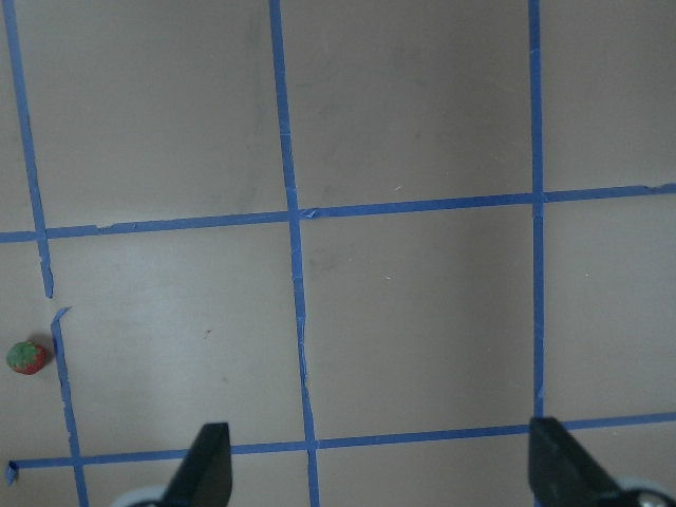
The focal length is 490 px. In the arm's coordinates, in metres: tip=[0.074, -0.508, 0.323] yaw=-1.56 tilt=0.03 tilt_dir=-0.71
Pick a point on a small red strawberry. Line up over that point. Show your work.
Small red strawberry: pixel (26, 358)
Going straight down, the gripper lands at: (349, 286)
Offset right in the picture: about -0.307 m
Offset up in the picture: about -0.057 m
Picture right, in the arm's axes = (cos(yaw), sin(yaw)) = (cos(-1.56), sin(-1.56)) = (0.011, -1.000)
Picture up, in the arm's axes = (-sin(yaw), cos(yaw)) = (1.000, 0.011)
Move = offset right * picture right + offset up * picture up = -0.307 * (0.011, -1.000) + (-0.057) * (1.000, 0.011) = (-0.060, 0.306) m
Goal = tip + move = (0.074, -0.508) + (-0.060, 0.306) = (0.014, -0.202) m
Distance to move = sqrt((-0.060)^2 + 0.306^2) = 0.312 m
Lined up before the move (within 0.02 m)? 0.312 >= 0.02, so no
